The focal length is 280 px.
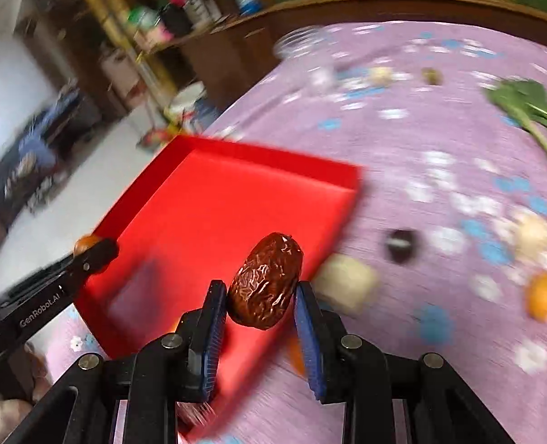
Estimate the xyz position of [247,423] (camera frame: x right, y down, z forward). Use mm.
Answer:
(-15, 136, 151)

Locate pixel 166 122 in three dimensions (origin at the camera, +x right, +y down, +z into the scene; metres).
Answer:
(-0.890, -0.838, 2.109)

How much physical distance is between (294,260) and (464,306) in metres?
0.13

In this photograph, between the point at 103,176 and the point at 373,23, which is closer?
the point at 373,23

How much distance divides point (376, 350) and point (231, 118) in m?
0.38

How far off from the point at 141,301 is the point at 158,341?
0.605 feet

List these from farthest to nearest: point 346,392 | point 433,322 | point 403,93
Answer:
point 403,93 > point 433,322 > point 346,392

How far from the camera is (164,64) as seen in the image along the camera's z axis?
1.72 m

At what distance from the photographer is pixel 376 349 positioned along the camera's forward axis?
0.251 feet

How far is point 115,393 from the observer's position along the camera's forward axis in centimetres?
6.1

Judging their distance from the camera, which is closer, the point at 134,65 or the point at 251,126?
the point at 251,126

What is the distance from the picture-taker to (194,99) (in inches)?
65.12

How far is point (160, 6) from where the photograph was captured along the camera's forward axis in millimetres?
1436

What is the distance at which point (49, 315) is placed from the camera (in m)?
0.12

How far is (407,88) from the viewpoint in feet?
1.01

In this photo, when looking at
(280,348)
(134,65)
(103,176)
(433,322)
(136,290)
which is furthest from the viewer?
(103,176)

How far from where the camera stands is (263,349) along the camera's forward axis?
0.16 m

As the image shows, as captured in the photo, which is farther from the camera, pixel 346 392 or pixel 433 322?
pixel 433 322

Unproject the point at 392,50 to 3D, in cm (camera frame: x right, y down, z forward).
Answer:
(21.2, -29.4, 38.2)

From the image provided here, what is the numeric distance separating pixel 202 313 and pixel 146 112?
10.924 ft

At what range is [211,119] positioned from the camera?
1.56 metres

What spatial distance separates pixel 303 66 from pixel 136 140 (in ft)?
8.14

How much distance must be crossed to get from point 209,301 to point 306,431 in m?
0.12
